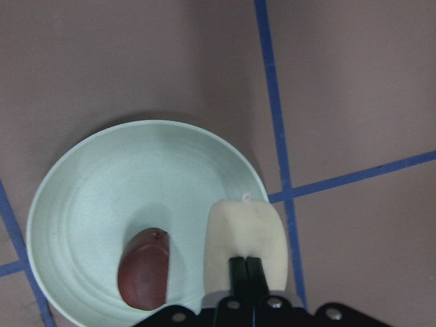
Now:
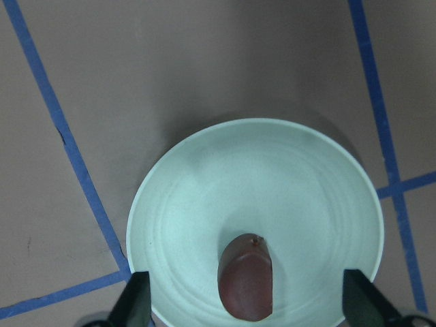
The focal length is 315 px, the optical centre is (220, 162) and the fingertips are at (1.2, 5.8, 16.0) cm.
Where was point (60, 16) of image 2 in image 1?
out of view
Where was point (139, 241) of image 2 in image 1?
[42, 231]
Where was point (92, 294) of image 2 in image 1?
out of view
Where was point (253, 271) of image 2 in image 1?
[152, 262]
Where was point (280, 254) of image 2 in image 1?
[182, 248]
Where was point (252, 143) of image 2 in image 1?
[163, 143]
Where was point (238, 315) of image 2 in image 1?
[133, 304]
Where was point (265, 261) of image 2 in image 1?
[163, 253]
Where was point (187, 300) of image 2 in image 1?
[87, 291]
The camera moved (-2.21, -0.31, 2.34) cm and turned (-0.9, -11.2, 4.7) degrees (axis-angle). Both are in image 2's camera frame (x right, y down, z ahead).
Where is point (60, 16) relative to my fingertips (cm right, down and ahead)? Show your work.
In image 1: out of view, so can't triangulate
Depth ~ 23.0 cm
Right of the camera = (x - centre x) * depth / focal length = (60 - 220) * 23.0 / 315 = -11.7 cm
Down from the camera = (y - centre y) * depth / focal length = (16 - 162) * 23.0 / 315 = -10.7 cm
Offset = (right, down, depth) - fingertips = (-11.7, -10.7, 23.0) - (1.2, 5.8, 16.0) = (-12.9, -16.5, 7.0) cm
Is that point where the fingertips would close? no
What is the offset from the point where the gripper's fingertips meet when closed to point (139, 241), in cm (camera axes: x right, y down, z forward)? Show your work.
In image 1: (42, 231)
Lens distortion: small, but the parallax is too slight for a reliable depth
Depth ~ 24.9 cm
Right of the camera = (x - centre x) * depth / focal length = (139 - 220) * 24.9 / 315 = -6.4 cm
Down from the camera = (y - centre y) * depth / focal length = (241 - 162) * 24.9 / 315 = 6.2 cm
Offset = (right, down, depth) - fingertips = (-6.4, 6.2, 24.9) - (1.2, 5.8, 16.0) = (-7.6, 0.4, 8.9) cm
Is that point where the fingertips would close? no
